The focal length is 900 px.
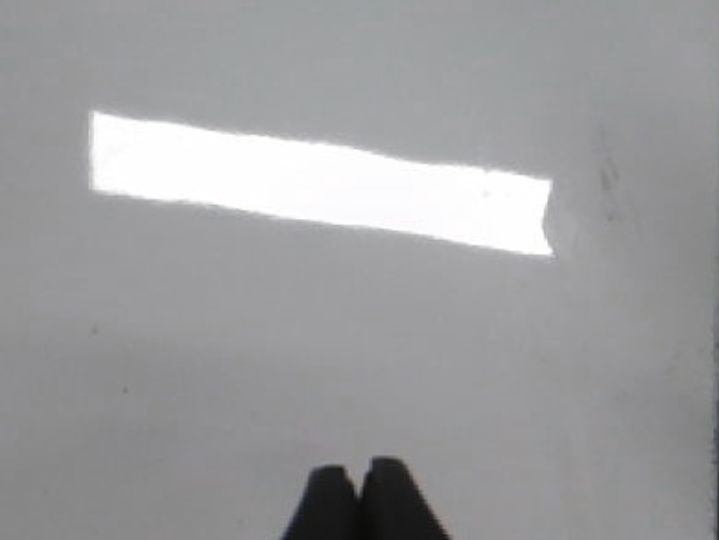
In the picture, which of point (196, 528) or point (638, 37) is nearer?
point (196, 528)

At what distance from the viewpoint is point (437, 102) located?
7.97 inches

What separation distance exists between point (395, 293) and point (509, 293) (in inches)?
0.99

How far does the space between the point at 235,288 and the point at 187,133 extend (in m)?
0.035

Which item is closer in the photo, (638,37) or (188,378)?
(188,378)

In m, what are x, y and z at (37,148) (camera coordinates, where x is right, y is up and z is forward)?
(-0.065, 0.024, 0.183)

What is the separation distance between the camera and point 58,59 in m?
0.190

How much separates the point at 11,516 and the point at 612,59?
16.3cm

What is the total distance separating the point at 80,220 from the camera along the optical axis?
180 millimetres

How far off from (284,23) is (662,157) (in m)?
0.092

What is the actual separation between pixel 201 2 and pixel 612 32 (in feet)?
0.314

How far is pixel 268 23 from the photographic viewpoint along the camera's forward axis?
0.201 metres

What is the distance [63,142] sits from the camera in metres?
0.184

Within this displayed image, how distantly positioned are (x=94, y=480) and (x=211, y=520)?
23 mm

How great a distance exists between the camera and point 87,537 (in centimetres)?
16.5

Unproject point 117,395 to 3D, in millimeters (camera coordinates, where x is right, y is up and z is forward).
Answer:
(-46, -24, 172)

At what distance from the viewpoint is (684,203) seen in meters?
0.207

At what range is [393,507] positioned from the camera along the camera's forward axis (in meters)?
0.100

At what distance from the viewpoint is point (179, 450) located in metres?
0.171

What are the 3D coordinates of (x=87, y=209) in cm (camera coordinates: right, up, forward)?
(-5.4, 1.2, 18.1)
